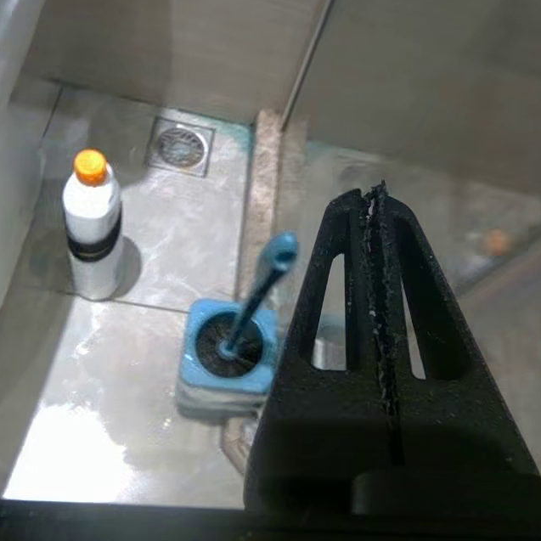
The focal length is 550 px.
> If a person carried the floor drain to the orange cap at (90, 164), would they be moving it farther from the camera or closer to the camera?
closer
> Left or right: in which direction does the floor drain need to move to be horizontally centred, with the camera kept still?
right
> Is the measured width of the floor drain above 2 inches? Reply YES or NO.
YES
